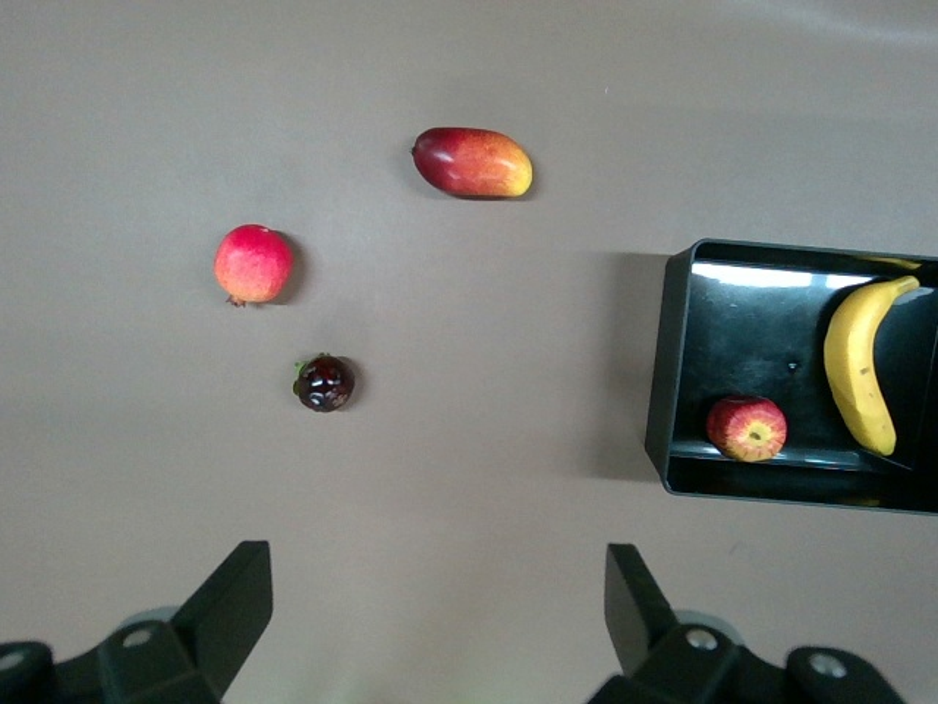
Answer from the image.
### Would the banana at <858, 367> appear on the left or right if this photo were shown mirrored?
Left.

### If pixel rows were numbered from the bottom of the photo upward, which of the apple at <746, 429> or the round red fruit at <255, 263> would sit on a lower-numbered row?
The apple.

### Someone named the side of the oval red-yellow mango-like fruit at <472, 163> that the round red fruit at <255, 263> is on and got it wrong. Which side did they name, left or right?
Right.

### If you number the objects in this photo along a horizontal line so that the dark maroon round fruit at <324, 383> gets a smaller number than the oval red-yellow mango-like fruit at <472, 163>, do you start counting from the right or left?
Left.

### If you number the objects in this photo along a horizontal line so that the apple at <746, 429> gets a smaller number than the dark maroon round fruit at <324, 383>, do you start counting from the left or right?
Right.

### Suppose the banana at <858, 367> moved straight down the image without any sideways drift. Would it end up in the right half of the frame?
Yes.

